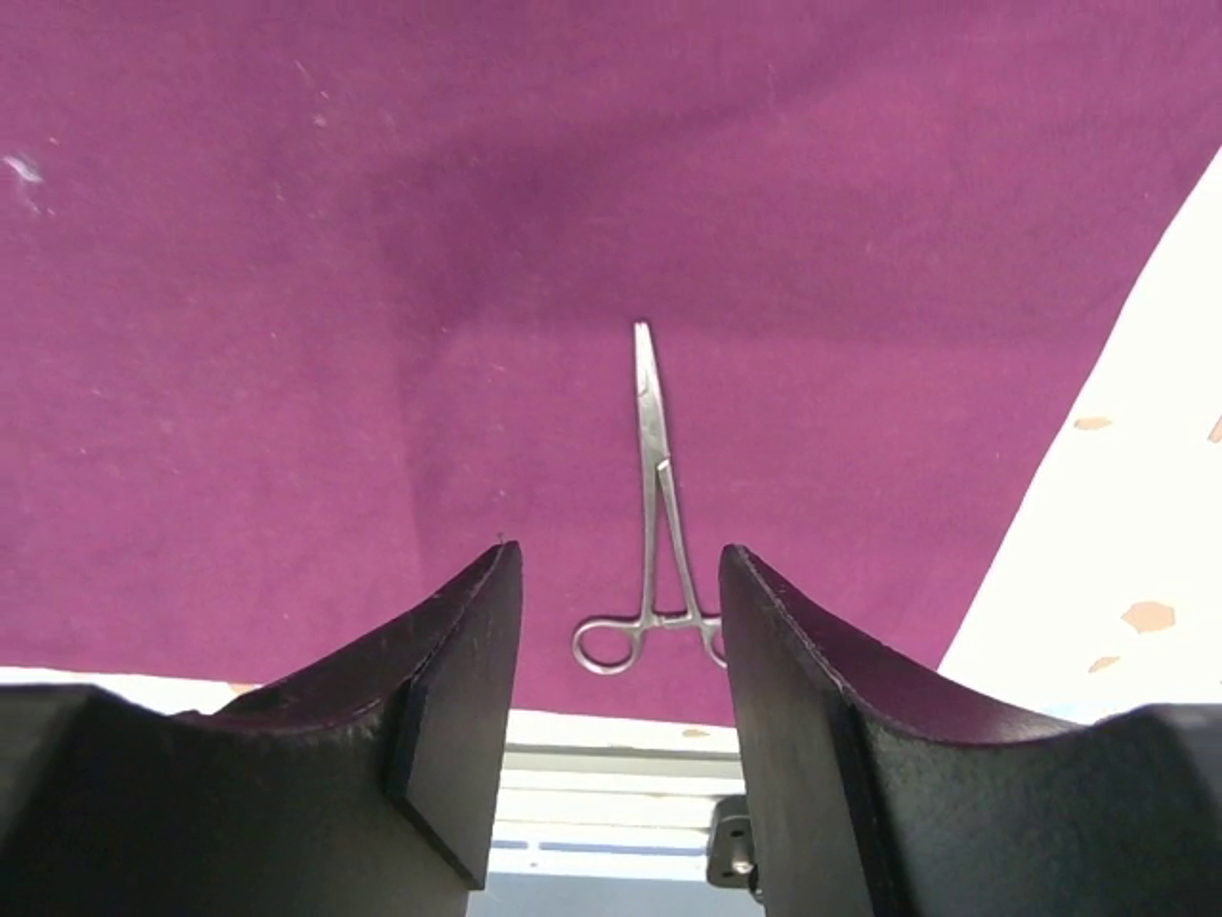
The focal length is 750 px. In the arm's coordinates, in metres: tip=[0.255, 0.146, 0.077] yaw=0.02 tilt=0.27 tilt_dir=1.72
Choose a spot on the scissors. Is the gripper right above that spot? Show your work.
Scissors: at (655, 449)
Spot straight below the gripper: (630, 394)
Error right in the picture: about 0.008 m
Error up in the picture: about -0.018 m
Picture right, in the arm's axes = (cos(yaw), sin(yaw)) = (cos(0.02), sin(0.02)) = (1.000, 0.020)
Picture up, in the arm's axes = (-sin(yaw), cos(yaw)) = (-0.020, 1.000)
Move = error right * picture right + error up * picture up = 0.008 * (1.000, 0.020) + (-0.018) * (-0.020, 1.000) = (0.008, -0.018) m
Goal = tip + move = (0.255, 0.146) + (0.008, -0.018) = (0.263, 0.128) m
Distance to move = sqrt(0.008^2 + (-0.018)^2) = 0.01970 m
Lined up (within 0.02 m)? 0.01970 < 0.02, so yes
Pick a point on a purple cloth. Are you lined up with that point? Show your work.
Purple cloth: at (333, 262)
Spot straight below the gripper: (630, 394)
Error right in the picture: about -0.073 m
Error up in the picture: about 0.036 m
Picture right, in the arm's axes = (cos(yaw), sin(yaw)) = (cos(0.02), sin(0.02)) = (1.000, 0.020)
Picture up, in the arm's axes = (-sin(yaw), cos(yaw)) = (-0.020, 1.000)
Move = error right * picture right + error up * picture up = -0.073 * (1.000, 0.020) + 0.036 * (-0.020, 1.000) = (-0.074, 0.035) m
Goal = tip + move = (0.255, 0.146) + (-0.074, 0.035) = (0.181, 0.181) m
Distance to move = sqrt((-0.074)^2 + 0.035^2) = 0.082 m
Lined up (within 0.02 m)? 0.082 >= 0.02, so no
